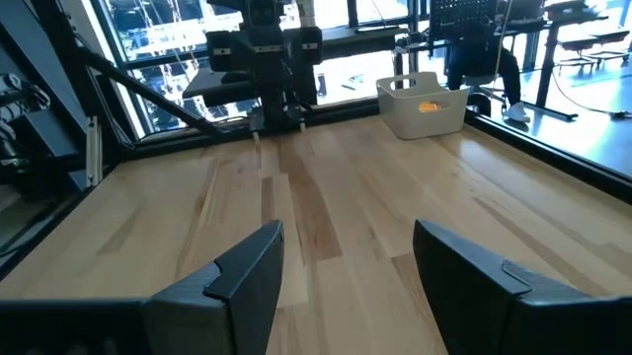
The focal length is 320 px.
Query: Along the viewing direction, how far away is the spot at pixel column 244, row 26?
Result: 0.536 m
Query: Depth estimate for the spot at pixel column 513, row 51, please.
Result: 2.787 m
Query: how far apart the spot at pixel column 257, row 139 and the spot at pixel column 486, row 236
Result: 0.503 m
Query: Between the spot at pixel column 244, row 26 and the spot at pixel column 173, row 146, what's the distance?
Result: 0.321 m
